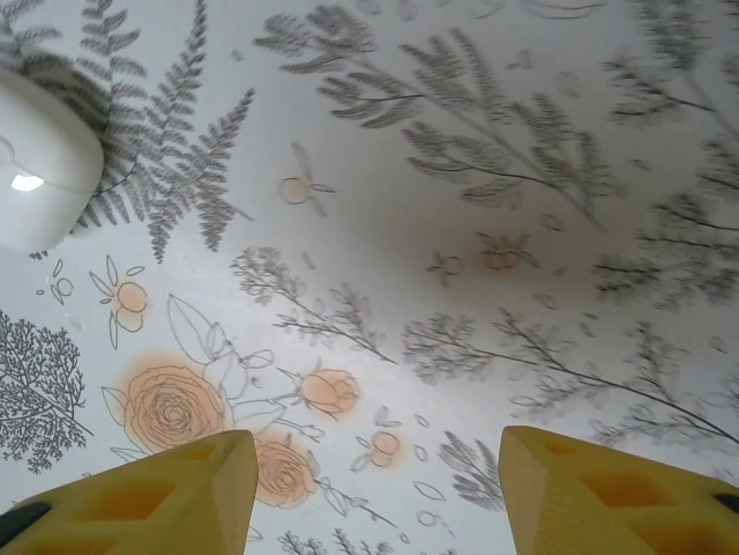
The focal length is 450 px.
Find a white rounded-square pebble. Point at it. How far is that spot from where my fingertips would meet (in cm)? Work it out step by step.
Where the fingertips would meet: pixel (378, 449), depth ≈ 9.3 cm
White rounded-square pebble: pixel (35, 162), depth ≈ 12.2 cm
Forward = object depth - fingertip depth = 12.2 - 9.3 = 2.9 cm
Right of the fingertips ≈ -9.4 cm
Down from the fingertips ≈ -6.7 cm
Straight-line distance = √(forward² + right² + down²) = √(2.9² + (-9.4)² + (-6.7)²) = 11.9 cm
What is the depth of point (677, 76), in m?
0.116
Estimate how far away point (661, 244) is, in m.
0.126
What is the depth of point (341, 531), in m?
0.162
